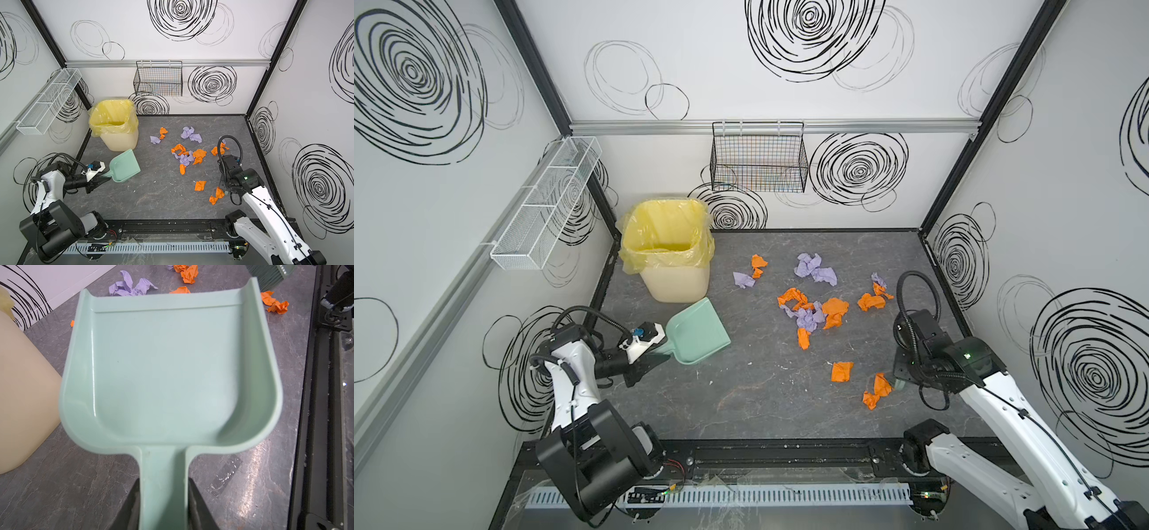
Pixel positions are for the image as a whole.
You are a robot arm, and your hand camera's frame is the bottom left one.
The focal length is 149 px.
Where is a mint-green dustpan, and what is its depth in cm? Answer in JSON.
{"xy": [167, 368], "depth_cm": 12.2}
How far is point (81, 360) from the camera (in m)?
0.115
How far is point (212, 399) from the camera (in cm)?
11.5
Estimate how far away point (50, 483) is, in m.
0.236
